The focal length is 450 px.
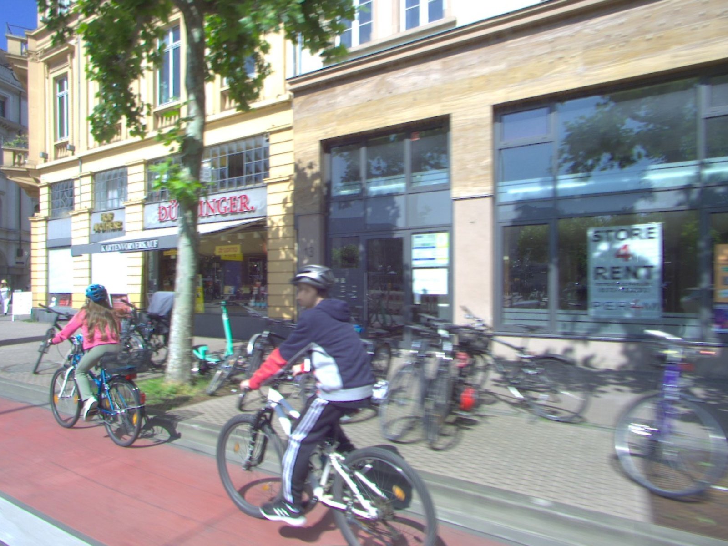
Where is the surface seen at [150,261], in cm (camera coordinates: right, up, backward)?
(-667, 34, -1361)

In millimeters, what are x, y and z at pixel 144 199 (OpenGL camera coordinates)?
(-6804, 2184, -13504)

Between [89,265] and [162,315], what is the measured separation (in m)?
9.39

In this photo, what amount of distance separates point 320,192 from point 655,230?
21.1ft

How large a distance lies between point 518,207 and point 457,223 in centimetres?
113

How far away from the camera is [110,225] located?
14343mm

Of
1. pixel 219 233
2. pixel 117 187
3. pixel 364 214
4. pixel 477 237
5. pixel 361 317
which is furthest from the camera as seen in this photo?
pixel 117 187

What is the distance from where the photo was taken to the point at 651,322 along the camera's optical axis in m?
7.45

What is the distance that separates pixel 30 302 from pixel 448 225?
1745 centimetres

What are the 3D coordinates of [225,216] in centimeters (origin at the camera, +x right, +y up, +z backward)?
(-375, 146, -1195)

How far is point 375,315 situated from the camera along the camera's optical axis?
251cm

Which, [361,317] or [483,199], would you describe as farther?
[483,199]

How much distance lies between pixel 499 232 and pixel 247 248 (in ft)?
36.6

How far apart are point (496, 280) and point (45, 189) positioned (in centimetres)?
1717

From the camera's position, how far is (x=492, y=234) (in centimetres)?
847

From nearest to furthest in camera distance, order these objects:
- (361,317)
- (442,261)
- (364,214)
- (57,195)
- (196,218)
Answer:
(361,317), (196,218), (442,261), (364,214), (57,195)

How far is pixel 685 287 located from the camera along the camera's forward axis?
13.9 metres

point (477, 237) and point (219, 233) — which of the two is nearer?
point (477, 237)

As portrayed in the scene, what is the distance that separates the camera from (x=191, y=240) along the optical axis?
6247 millimetres

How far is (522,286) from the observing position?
16597 millimetres

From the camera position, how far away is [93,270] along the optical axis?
15.0 meters

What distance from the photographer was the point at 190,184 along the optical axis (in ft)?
19.2
